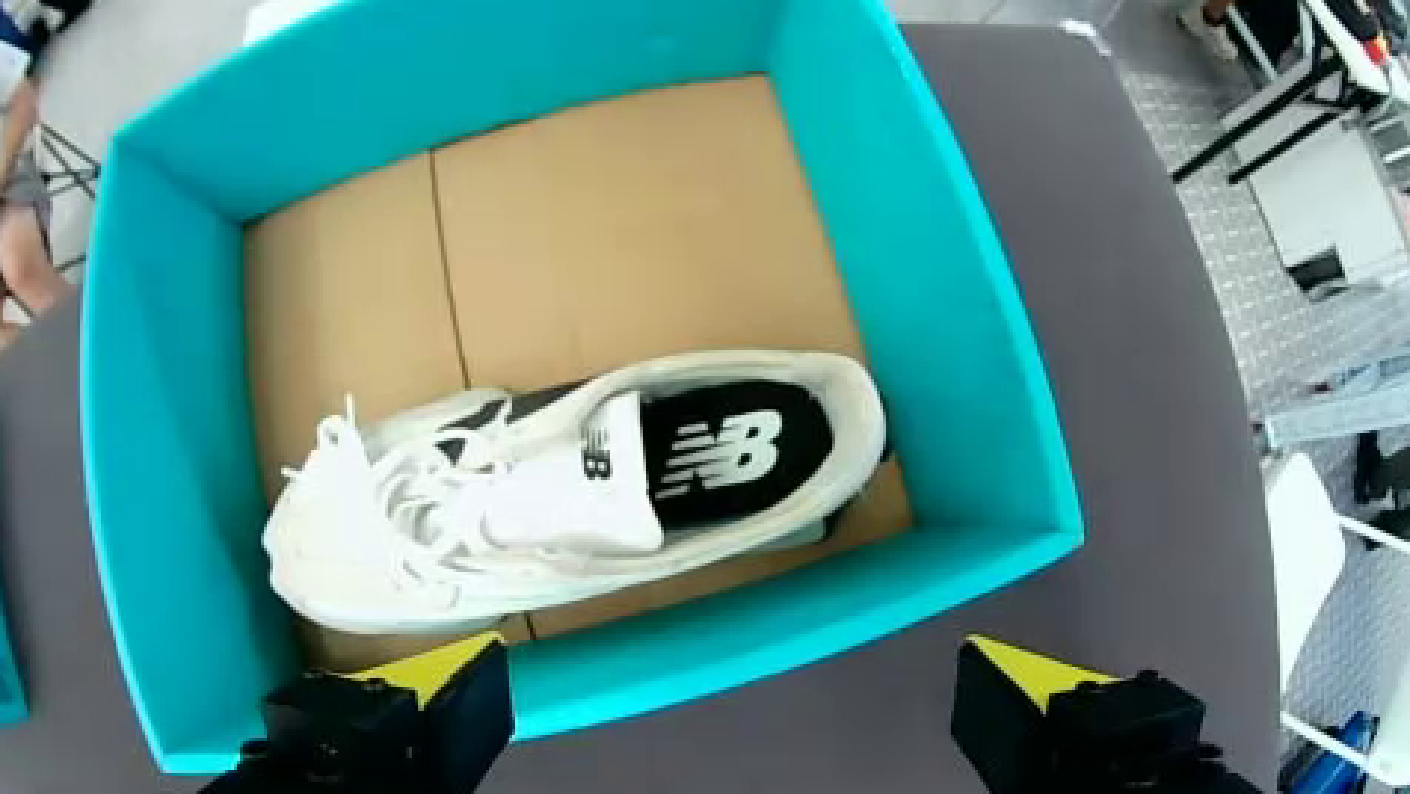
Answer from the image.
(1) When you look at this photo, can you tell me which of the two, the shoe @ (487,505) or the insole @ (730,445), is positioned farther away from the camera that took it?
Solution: insole
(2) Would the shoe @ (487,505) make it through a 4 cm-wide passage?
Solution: No.
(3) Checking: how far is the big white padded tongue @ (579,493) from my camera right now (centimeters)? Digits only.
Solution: 20.3
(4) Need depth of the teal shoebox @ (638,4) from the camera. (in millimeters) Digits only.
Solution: 256
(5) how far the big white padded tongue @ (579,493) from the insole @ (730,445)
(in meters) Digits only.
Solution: 0.086
